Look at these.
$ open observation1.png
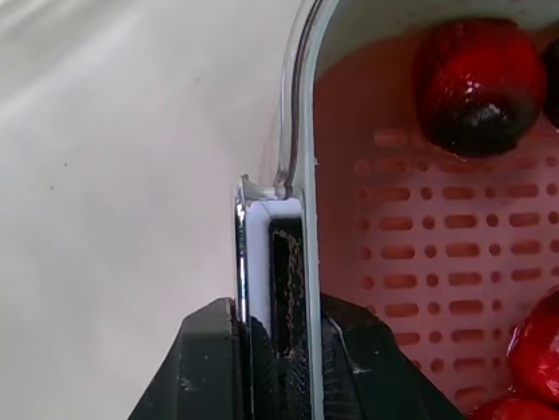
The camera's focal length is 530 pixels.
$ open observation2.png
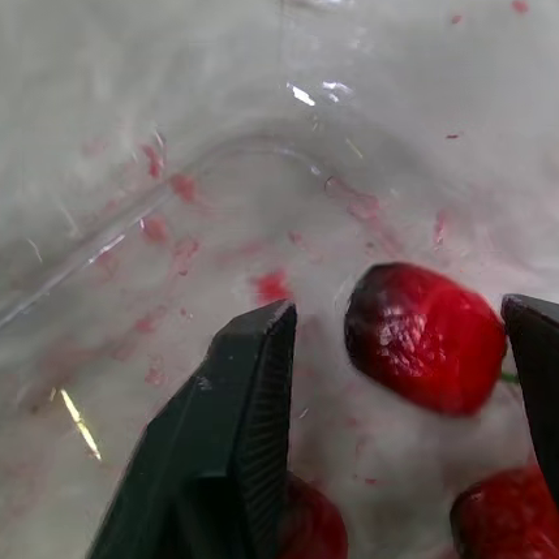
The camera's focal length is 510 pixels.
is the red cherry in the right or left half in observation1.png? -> right
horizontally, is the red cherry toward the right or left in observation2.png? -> right
